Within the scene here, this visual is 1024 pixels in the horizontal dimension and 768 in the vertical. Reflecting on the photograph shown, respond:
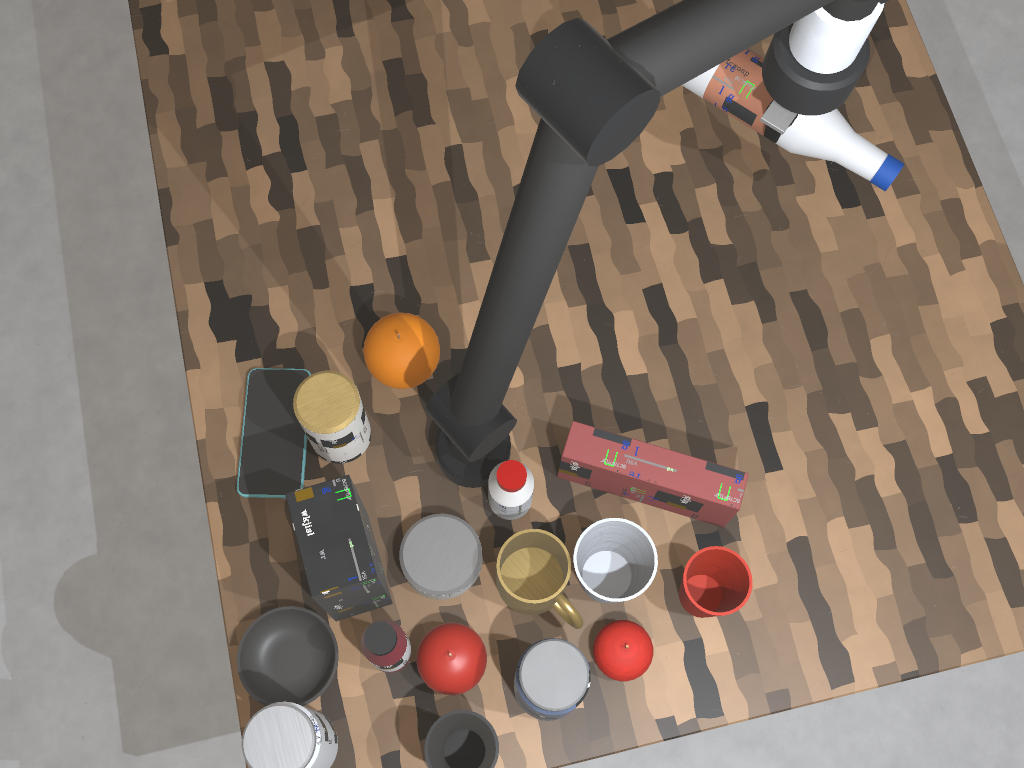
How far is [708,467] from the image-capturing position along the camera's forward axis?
1155 mm

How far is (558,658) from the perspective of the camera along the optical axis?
1.044 metres

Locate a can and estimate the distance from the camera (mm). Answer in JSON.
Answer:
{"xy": [441, 556], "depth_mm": 1175}

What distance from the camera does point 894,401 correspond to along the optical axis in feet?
4.179

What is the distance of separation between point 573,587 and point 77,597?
1.170m

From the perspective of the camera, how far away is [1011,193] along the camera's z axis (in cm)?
230.2

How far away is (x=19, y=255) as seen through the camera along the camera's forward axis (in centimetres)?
222.4

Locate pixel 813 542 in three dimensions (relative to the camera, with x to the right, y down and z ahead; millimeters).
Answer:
(321, 169, 1221)

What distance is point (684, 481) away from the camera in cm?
115.0

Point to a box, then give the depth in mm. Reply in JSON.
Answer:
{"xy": [652, 475], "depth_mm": 1152}

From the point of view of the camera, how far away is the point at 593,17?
4.699 ft

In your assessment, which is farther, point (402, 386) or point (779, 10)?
point (402, 386)

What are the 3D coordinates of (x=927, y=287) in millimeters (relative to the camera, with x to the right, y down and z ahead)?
(478, -111, 1319)

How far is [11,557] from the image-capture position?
6.673 feet

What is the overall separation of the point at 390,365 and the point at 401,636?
0.285 metres

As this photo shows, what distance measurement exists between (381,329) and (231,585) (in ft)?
1.016

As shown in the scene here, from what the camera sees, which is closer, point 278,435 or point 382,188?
point 278,435

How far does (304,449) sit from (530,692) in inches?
14.85

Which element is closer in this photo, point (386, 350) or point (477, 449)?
point (477, 449)
